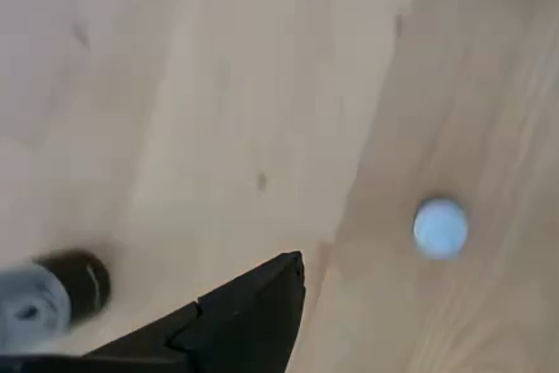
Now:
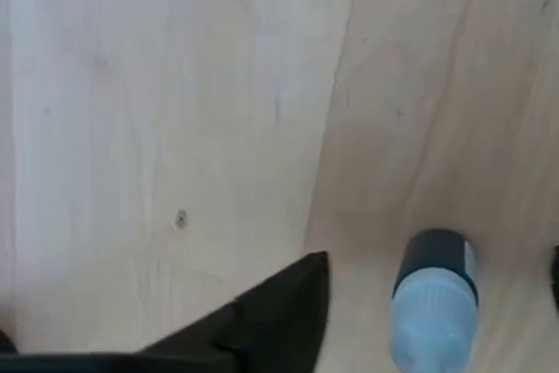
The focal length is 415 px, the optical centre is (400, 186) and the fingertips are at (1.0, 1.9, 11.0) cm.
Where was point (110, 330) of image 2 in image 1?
[192, 272]
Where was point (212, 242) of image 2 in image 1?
[281, 199]
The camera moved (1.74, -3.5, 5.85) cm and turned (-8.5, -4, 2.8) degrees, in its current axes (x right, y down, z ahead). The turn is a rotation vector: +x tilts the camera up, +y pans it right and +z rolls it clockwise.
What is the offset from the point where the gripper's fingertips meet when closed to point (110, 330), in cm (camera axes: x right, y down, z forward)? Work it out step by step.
In image 1: (192, 272)
Lens distortion: small
Corrected for the turn = (192, 272) rotated by (8.5, 4, -2.8) degrees = (234, 216)
Parallax in x = 234 - 110 = 124 px
Pixels from centre = 234 - 400 = -166 px
Depth = (focal length * move right - pixels from centre * move ahead) / parallax = (415 * 1.74 - (-166) * 5.85) / 124 = (722.1 - (-971.1)) / 124 = 1693.2 / 124 = 13.7 cm
Right of the camera ~ -9.8 cm
Down from the camera ~ 4.8 cm
From the fingertips = (right, down, depth) - fingertips = (-9.8, 4.8, 13.7) - (1.0, 1.9, 11.0) = (-10.8, 2.9, 2.7) cm
If I closed now, would that point be between the fingertips? no
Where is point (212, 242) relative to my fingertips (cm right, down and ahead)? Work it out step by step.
In image 1: (281, 199)
Lens distortion: small
Corrected for the turn = (281, 199) rotated by (8.5, 4, -2.8) degrees = (311, 143)
Parallax in x = 311 - 212 = 99 px
Pixels from centre = 311 - 400 = -89 px
Depth = (focal length * move right - pixels from centre * move ahead) / parallax = (415 * 1.74 - (-89) * 5.85) / 99 = (722.1 - (-520.65)) / 99 = 1242.75 / 99 = 12.6 cm
Right of the camera = (x - centre x) * depth / focal length = (212 - 400) * 12.6 / 415 = -5.7 cm
Down from the camera = (y - centre y) * depth / focal length = (242 - 186) * 12.6 / 415 = 1.7 cm
From the fingertips = (right, down, depth) - fingertips = (-5.7, 1.7, 12.6) - (1.0, 1.9, 11.0) = (-6.7, -0.2, 1.6) cm
If I closed now, would that point be between the fingertips? no
